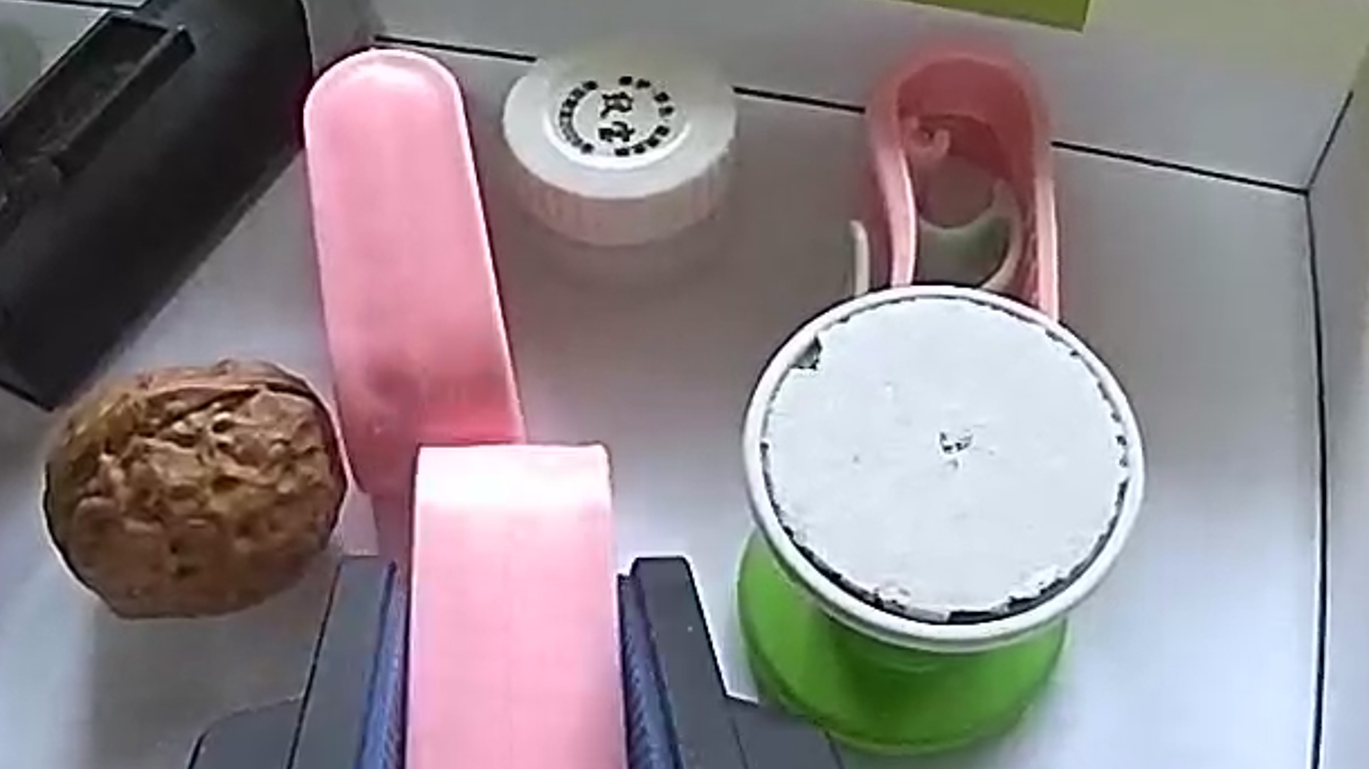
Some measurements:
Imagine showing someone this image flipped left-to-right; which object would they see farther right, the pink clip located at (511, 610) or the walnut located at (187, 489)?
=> the walnut
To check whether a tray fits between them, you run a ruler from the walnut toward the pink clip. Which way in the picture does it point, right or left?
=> right
